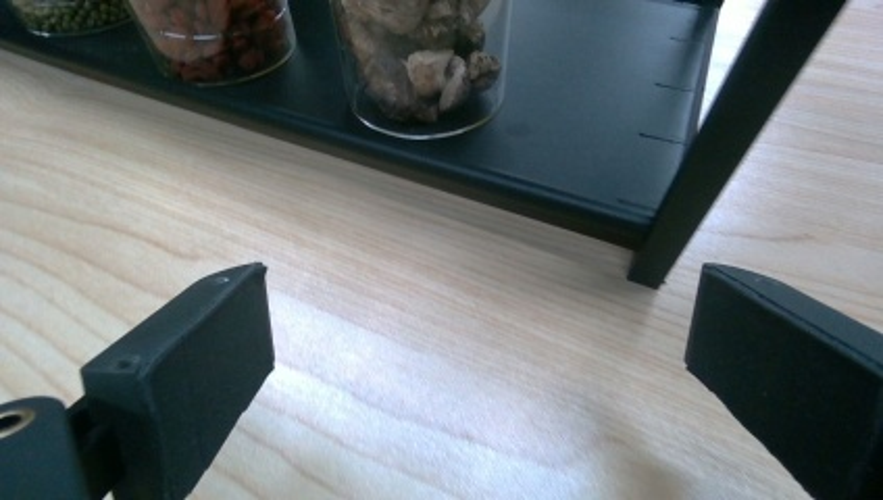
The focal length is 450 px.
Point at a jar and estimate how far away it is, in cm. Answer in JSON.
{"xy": [423, 46], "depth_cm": 15.0}
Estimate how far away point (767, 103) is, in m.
0.090
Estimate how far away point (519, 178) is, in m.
0.146
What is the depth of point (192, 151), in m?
0.187
